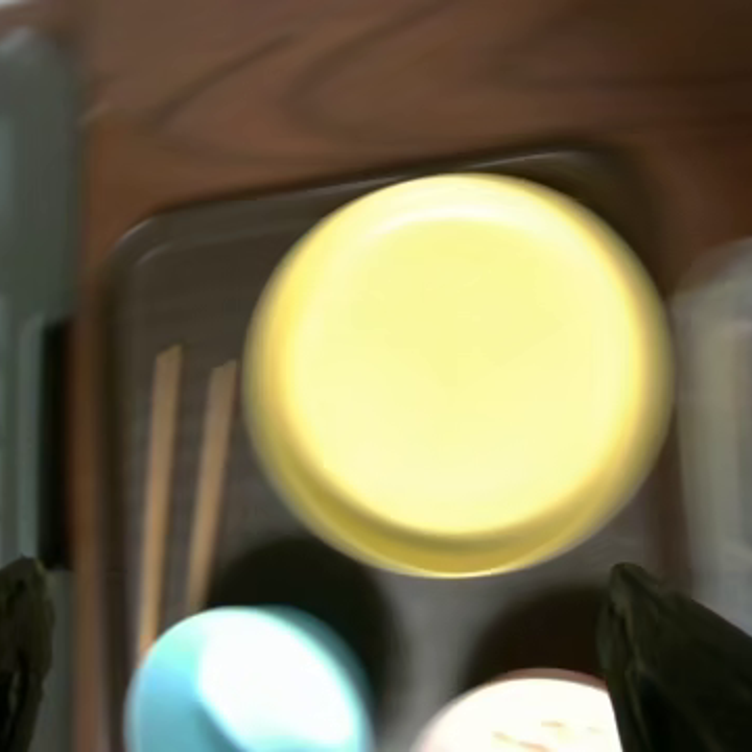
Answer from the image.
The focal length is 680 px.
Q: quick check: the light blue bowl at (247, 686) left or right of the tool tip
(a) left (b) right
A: a
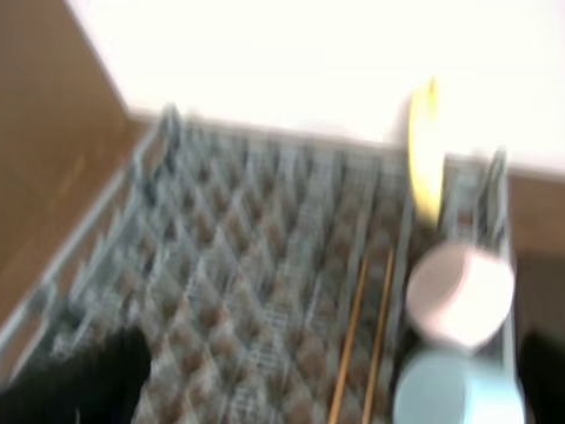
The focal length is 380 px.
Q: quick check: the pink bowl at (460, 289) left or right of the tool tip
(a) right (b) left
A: a
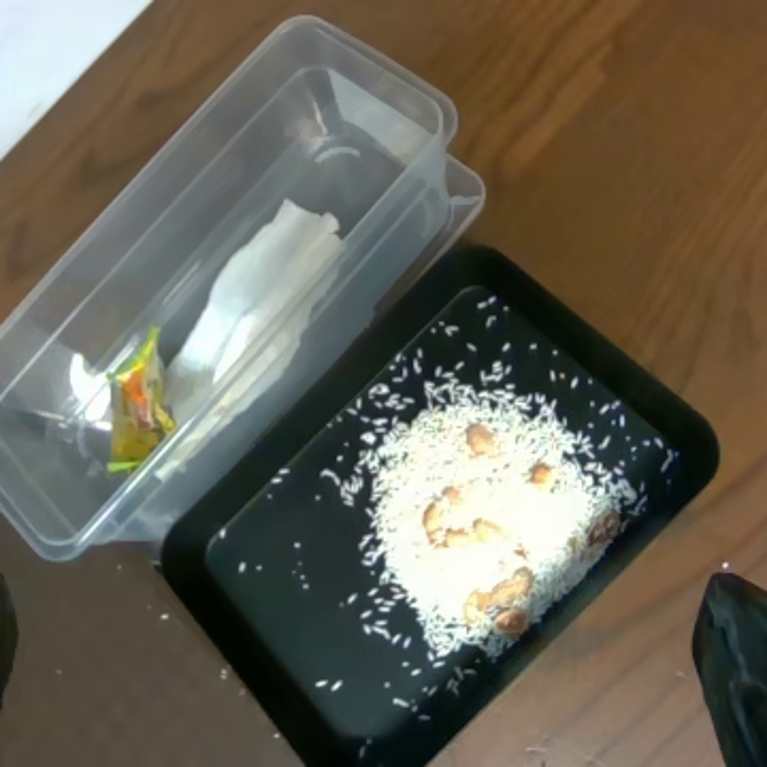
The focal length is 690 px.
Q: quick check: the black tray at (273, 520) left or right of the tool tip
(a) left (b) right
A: a
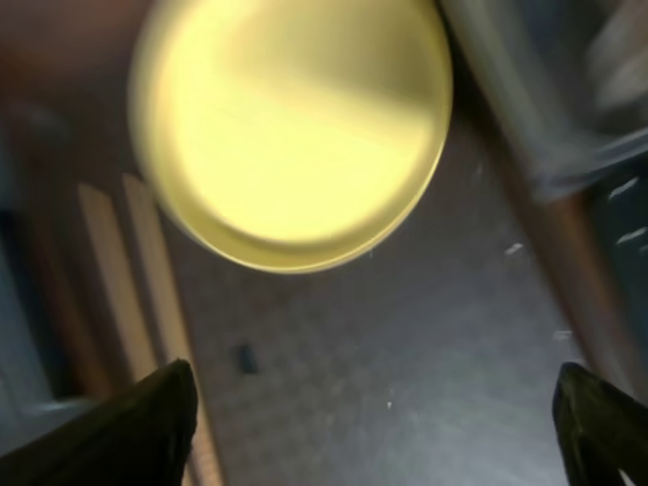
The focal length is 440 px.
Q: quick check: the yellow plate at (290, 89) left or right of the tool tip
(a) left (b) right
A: a
